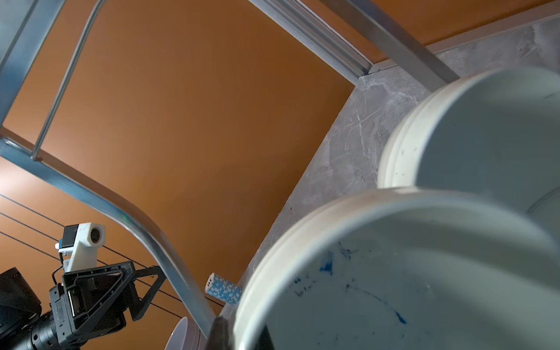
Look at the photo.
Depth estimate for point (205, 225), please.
60.6 centimeters
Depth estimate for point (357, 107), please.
53.9 centimeters
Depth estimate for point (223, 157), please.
59.6 centimeters
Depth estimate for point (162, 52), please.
52.8 centimeters
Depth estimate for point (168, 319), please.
61.6 centimeters
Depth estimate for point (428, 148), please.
14.0 centimeters
